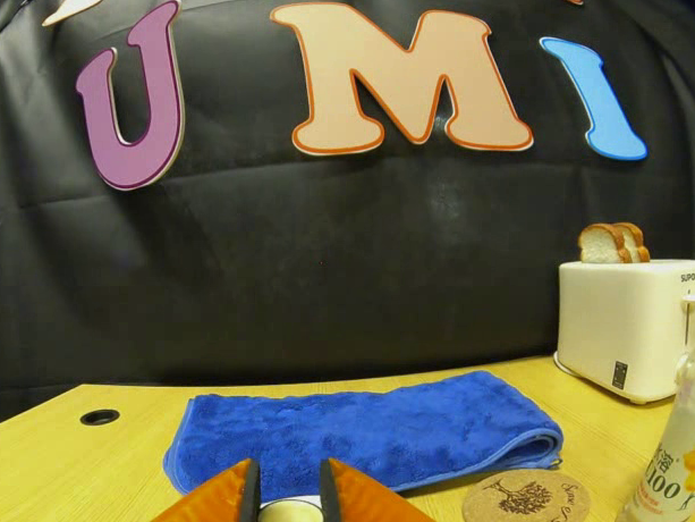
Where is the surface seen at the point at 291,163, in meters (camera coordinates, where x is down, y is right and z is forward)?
(-0.149, -0.070, 0.466)

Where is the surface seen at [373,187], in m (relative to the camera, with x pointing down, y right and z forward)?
(-0.110, 0.036, 0.471)

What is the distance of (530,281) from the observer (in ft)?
1.579

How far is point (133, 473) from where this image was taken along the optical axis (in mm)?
222

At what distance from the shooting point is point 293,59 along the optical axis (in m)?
0.453

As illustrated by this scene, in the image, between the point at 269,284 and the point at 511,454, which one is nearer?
the point at 511,454

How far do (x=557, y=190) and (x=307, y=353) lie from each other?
0.461m

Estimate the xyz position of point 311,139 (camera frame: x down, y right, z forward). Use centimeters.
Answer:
(-17.7, -4.1, 43.7)

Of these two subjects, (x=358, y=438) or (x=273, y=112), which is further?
(x=273, y=112)

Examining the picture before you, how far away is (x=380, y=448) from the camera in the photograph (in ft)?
0.794

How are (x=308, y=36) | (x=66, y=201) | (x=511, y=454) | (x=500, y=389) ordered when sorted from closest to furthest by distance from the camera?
(x=511, y=454)
(x=500, y=389)
(x=308, y=36)
(x=66, y=201)

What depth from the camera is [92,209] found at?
0.471m

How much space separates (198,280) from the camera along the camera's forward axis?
0.478 metres

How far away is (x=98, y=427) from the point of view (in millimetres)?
311

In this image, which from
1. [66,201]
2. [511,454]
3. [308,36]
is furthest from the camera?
[66,201]

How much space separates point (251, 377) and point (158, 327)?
16.6 cm

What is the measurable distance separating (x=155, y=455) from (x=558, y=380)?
18.98 inches

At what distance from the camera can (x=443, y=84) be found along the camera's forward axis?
0.459 m

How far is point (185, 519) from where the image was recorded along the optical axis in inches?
2.87

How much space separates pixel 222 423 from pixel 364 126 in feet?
1.397

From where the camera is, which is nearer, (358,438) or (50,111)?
(358,438)

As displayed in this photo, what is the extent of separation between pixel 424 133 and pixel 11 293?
0.728 metres

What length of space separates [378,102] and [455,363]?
16.77 inches
